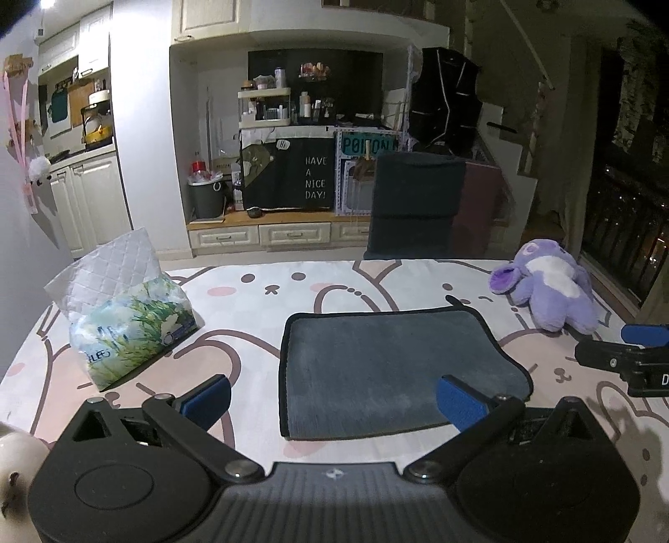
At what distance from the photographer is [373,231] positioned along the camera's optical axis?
3.923 feet

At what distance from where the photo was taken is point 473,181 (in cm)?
164.5

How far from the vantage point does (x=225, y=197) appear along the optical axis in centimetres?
202.5

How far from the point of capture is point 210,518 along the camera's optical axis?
43 millimetres

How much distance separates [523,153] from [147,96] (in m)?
2.592

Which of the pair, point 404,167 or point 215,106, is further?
point 215,106

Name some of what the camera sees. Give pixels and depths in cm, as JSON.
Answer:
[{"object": "dark chair", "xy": [418, 205], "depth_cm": 114.1}, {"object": "tissue pack", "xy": [130, 326], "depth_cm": 31.9}, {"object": "grey towel", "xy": [389, 368], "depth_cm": 36.2}]

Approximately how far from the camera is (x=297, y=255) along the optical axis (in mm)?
2079

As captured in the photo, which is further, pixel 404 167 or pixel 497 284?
pixel 404 167

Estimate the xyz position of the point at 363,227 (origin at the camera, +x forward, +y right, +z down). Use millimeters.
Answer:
(2069, 202, -533)

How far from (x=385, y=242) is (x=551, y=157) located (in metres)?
2.269

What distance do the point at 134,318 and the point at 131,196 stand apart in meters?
1.929

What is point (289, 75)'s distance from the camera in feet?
5.167

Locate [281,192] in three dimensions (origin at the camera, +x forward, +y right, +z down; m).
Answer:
(1.953, -0.342, -0.749)

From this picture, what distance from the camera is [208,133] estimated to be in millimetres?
1908

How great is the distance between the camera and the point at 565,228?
2282mm

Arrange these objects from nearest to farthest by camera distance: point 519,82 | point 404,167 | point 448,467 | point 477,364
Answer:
point 448,467
point 477,364
point 404,167
point 519,82

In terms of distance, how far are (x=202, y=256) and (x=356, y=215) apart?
110.3cm
